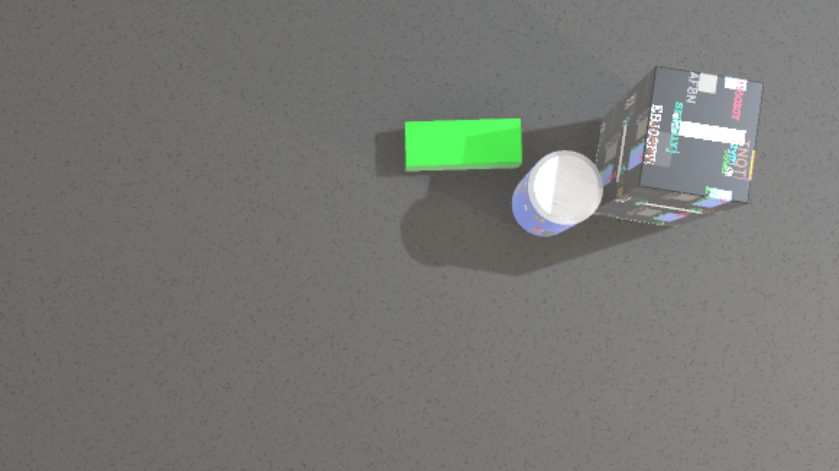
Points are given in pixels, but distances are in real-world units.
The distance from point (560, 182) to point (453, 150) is 12.7 cm.
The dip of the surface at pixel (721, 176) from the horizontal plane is 0 degrees.
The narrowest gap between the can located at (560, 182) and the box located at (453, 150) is 1.0 cm.
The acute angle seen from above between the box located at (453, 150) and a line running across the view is 2 degrees.
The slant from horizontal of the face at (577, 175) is 0 degrees.
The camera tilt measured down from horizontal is 86 degrees.
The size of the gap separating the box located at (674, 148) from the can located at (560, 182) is 1.0 cm.
